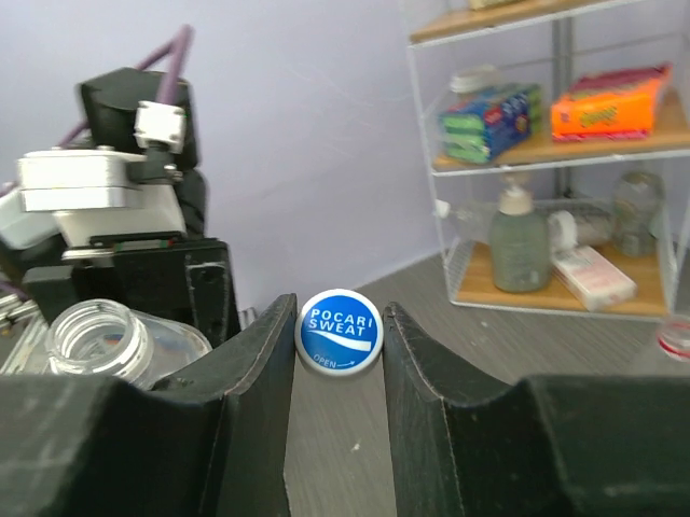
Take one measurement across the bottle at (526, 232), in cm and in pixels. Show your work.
True size ≈ 8.1 cm
Edges: (490, 235), (548, 231)
Apparent size = √((548 − 490)² + (235 − 231)²) = 58 px
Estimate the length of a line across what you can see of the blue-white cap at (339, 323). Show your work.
True size ≈ 2.8 cm
Edges: (339, 289), (339, 376)
Apparent size = 376 − 289 = 87 px
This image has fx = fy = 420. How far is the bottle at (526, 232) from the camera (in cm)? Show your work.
Distance from the camera = focal length × true size / apparent size = 420 × 8.1 / 58 = 58.7 cm
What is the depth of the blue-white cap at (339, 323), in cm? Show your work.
Distance from the camera = focal length × true size / apparent size = 420 × 2.8 / 87 = 13.5 cm
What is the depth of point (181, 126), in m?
0.200
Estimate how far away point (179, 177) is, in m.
0.211
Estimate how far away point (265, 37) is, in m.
0.645
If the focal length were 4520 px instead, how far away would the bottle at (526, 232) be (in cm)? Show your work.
Distance from the camera = focal length × true size / apparent size = 4520 × 8.1 / 58 = 631.2 cm
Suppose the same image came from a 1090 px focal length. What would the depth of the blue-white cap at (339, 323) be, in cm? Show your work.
Distance from the camera = focal length × true size / apparent size = 1090 × 2.8 / 87 = 35.1 cm
